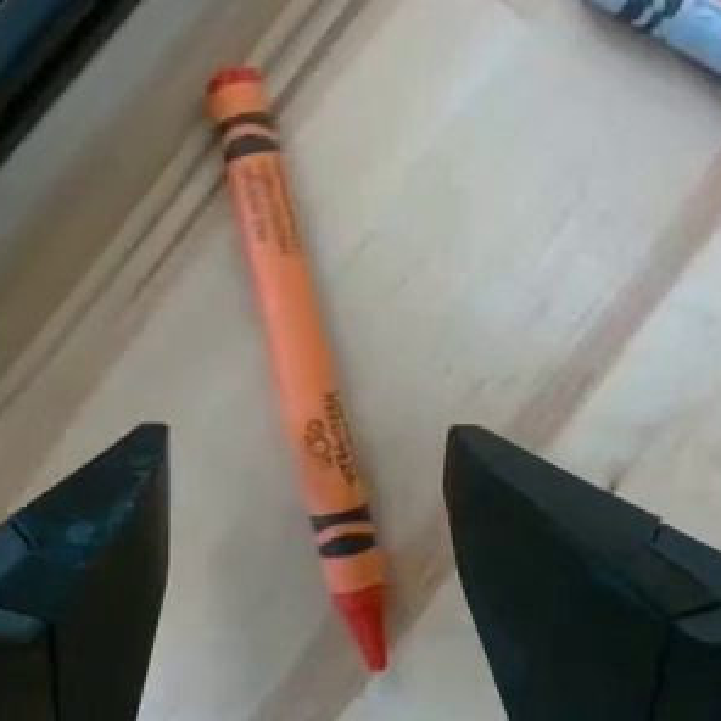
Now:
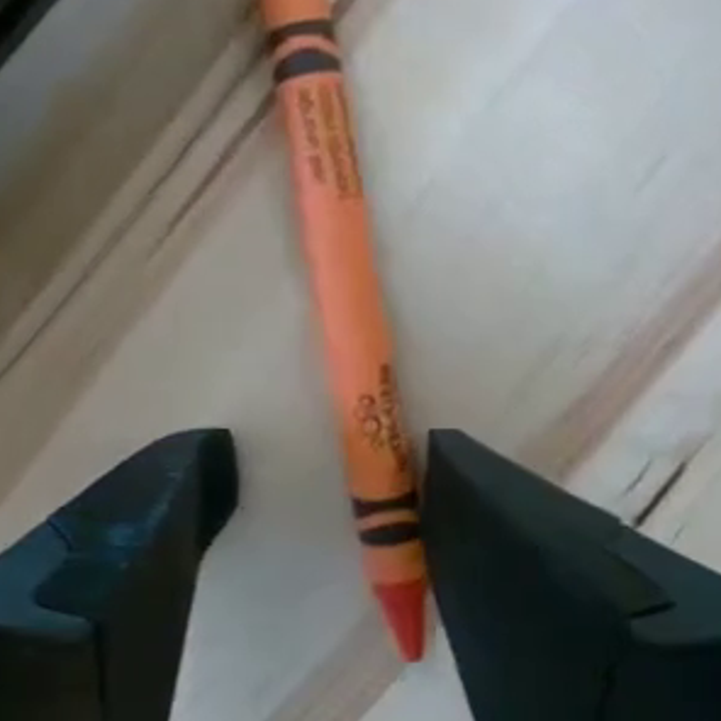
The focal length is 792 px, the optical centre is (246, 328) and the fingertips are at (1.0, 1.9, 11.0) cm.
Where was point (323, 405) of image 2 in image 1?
[277, 431]
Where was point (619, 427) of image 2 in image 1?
[548, 452]
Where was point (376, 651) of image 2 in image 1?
[340, 659]
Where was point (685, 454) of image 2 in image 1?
[613, 476]
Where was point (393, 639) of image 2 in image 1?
[356, 647]
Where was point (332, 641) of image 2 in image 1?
[296, 650]
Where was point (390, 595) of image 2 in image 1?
[349, 604]
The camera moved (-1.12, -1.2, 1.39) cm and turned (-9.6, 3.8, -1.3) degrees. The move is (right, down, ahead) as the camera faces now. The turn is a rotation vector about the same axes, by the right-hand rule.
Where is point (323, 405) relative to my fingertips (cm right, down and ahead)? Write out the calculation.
In image 1: (277, 431)
Lens distortion: small
Corrected for the turn = (277, 431) rotated by (9.6, -3.8, 1.3) degrees = (223, 298)
Shift in y = 298 - 405 = -107 px
Pixels from centre = 298 - 328 = -30 px
Depth = (focal length * move down - pixels from centre * move ahead) / shift = (792 * (-1.2) - (-30) * 1.39) / (-107) = (-950.4 - (-41.7)) / (-107) = -908.7 / (-107) = 8.5 cm
Right of the camera = (x - centre x) * depth / focal length = (323 - 246) * 8.5 / 792 = 0.8 cm
Down from the camera = (y - centre y) * depth / focal length = (405 - 328) * 8.5 / 792 = 0.8 cm
From the fingertips = (right, down, depth) - fingertips = (0.8, 0.8, 8.5) - (1.0, 1.9, 11.0) = (-0.2, -1.1, -2.5) cm
Between the fingers? no
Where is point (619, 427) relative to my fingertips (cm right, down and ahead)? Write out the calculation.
In image 1: (548, 452)
Lens distortion: small
Corrected for the turn = (548, 452) rotated by (9.6, -3.8, 1.3) degrees = (485, 323)
Shift in x = 485 - 619 = -134 px
Pixels from centre = 485 - 246 = 239 px
Depth = (focal length * move right - pixels from centre * move ahead) / shift = (792 * (-1.12) - 239 * 1.39) / (-134) = (-887.04 - 332.21) / (-134) = -1219.25 / (-134) = 9.1 cm
Right of the camera = (x - centre x) * depth / focal length = (619 - 246) * 9.1 / 792 = 4.3 cm
Down from the camera = (y - centre y) * depth / focal length = (427 - 328) * 9.1 / 792 = 1.1 cm
From the fingertips = (right, down, depth) - fingertips = (4.3, 1.1, 9.1) - (1.0, 1.9, 11.0) = (3.3, -0.8, -1.9) cm
Between the fingers? maybe
